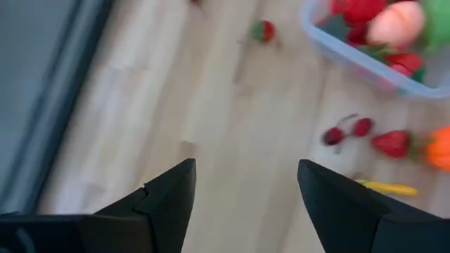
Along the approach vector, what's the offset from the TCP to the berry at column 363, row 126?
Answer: 15 cm
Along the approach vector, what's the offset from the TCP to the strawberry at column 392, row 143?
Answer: 13 cm
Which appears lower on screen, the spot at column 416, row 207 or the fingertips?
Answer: the spot at column 416, row 207
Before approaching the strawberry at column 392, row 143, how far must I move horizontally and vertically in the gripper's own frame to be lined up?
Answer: right by 17 cm and down by 4 cm
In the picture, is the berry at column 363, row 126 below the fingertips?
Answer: no
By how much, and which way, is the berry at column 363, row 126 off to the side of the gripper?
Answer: right by 15 cm
